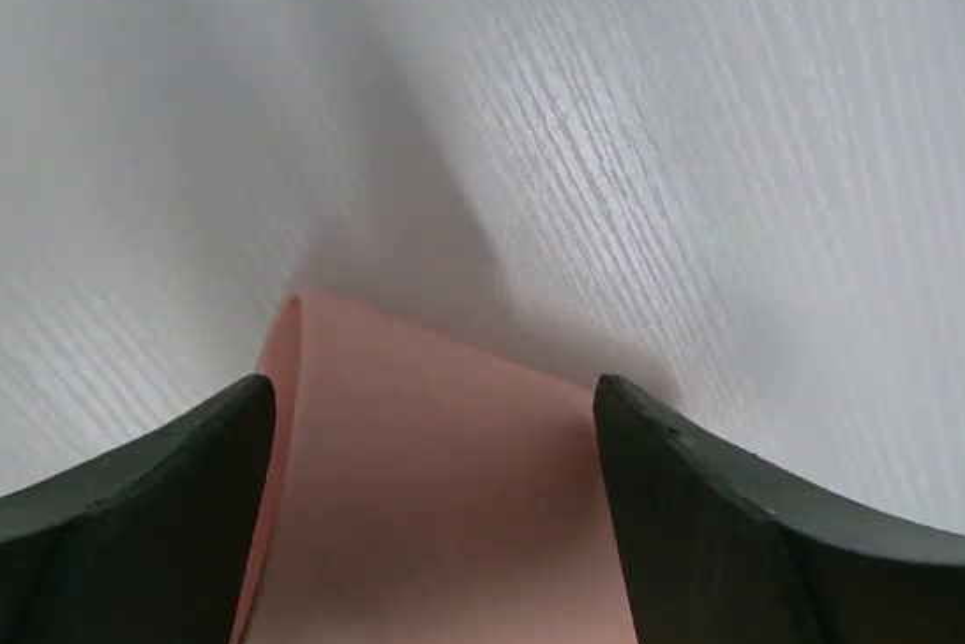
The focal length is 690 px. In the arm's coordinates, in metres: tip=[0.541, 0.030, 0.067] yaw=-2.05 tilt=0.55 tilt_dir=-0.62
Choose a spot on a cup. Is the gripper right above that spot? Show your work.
Cup: at (433, 569)
Where the gripper would land: (432, 385)
Error right in the picture ≈ -0.002 m
Error up in the picture ≈ -0.022 m
Picture right, in the arm's axes = (cos(yaw), sin(yaw)) = (cos(-2.05), sin(-2.05)) = (-0.461, -0.887)
Picture up, in the arm's axes = (-sin(yaw), cos(yaw)) = (0.887, -0.461)
Move = error right × picture right + error up × picture up = -0.002 × (-0.461, -0.887) + (-0.022) × (0.887, -0.461) = (-0.019, 0.012) m
Goal = tip + move = (0.541, 0.030) + (-0.019, 0.012) = (0.522, 0.042) m
Distance to move = √((-0.019)² + 0.012²) = 0.022 m
Lined up (within 0.02 m)? 0.022 ≥ 0.02, so no
